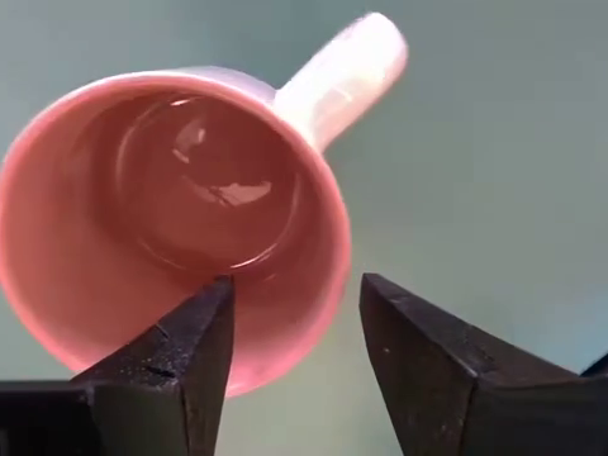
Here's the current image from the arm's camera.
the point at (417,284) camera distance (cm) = 22.4
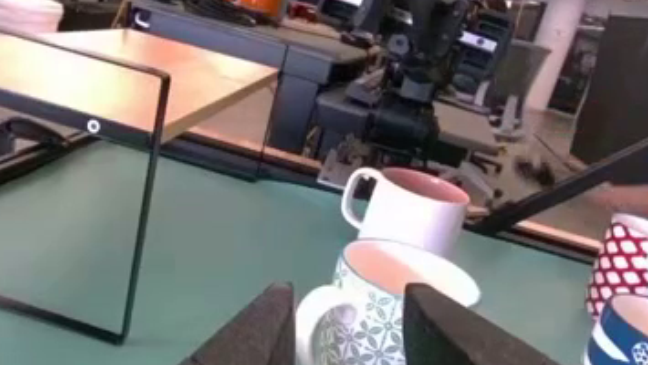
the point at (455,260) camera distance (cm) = 67.0
